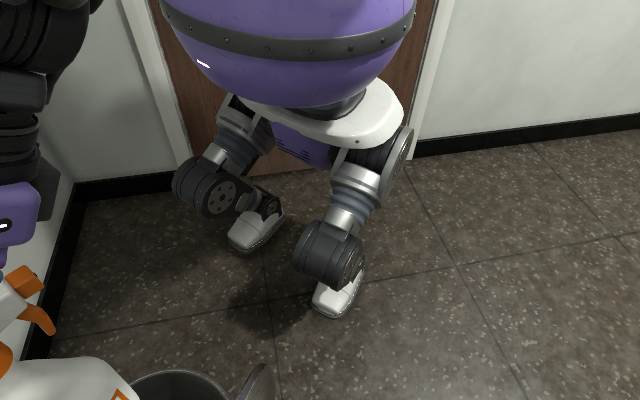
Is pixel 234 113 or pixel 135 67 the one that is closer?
pixel 234 113

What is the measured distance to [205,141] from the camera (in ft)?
4.19

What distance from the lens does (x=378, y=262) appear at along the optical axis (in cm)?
120.2

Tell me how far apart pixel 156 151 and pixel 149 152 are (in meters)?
0.02

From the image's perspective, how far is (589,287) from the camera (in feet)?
3.81

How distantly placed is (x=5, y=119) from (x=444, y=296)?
1.13 m

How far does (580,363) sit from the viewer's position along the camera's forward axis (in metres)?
1.00

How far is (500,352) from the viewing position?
3.338 ft

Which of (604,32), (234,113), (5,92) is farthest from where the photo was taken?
(604,32)

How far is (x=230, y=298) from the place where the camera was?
110.4 cm

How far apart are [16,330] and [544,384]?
1.31 meters

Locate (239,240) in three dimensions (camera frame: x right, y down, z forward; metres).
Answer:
(-0.248, 0.125, 1.155)

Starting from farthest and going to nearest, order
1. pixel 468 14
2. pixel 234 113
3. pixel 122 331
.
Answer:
pixel 468 14 > pixel 122 331 > pixel 234 113

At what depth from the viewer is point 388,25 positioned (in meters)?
0.51

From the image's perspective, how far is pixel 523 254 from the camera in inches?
48.70

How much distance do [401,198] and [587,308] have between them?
654mm

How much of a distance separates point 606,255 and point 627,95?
0.77 m

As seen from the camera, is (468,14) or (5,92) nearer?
(5,92)

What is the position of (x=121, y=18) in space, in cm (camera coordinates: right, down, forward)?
(-50.3, -46.0, 94.9)

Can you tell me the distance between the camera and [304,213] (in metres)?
1.33

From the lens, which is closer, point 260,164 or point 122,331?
point 122,331

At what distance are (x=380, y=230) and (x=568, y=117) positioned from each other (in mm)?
1000

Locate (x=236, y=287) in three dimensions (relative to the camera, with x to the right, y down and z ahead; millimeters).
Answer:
(-252, 264, 1129)
